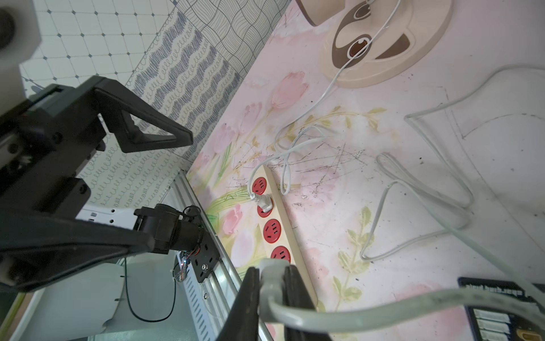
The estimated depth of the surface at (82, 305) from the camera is 53.5 centimeters.
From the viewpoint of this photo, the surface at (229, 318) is 6.3 centimeters away.
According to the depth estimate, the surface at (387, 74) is 31.9 centimeters from the camera.
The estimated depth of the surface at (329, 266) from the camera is 27.5 centimeters.
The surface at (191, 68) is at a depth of 60.8 centimeters.
